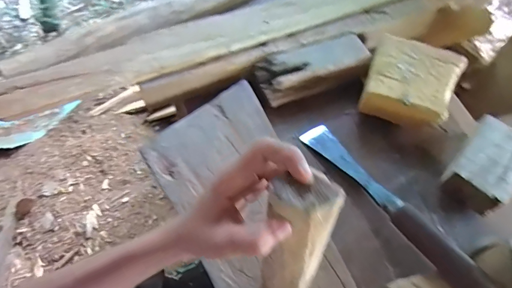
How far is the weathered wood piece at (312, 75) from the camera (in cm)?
47.6
